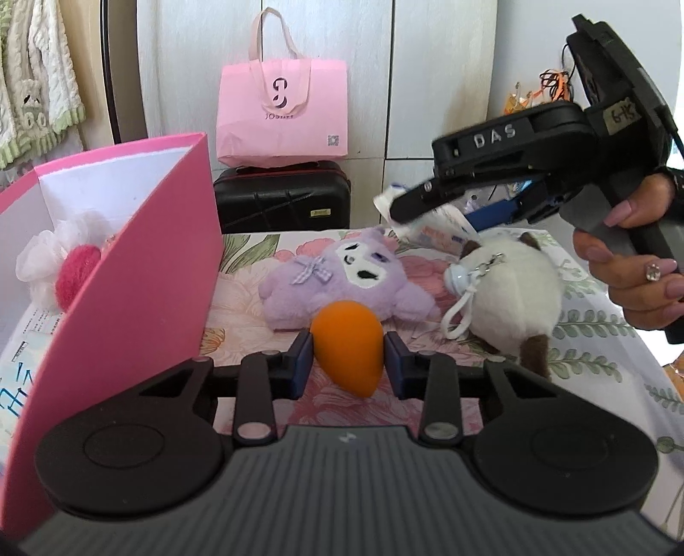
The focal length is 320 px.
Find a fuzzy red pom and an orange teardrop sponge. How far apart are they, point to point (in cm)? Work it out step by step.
Fuzzy red pom: pixel (81, 261), depth ≈ 18.4 cm
Orange teardrop sponge: pixel (345, 331), depth ≈ 13.8 cm
Difference in the image plane ≈ 20.5 cm
Depth difference = 18.4 − 13.8 = 4.6 cm
Distance = √(difference in the image plane² + depth difference²) = √(20.5² + 4.6²) = 21.0 cm
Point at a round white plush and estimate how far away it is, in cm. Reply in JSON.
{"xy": [516, 300], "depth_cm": 16.2}
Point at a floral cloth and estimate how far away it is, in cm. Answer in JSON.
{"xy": [599, 359], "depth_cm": 18.4}
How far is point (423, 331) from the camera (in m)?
0.214
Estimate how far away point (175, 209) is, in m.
0.157
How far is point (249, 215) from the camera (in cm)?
71.5
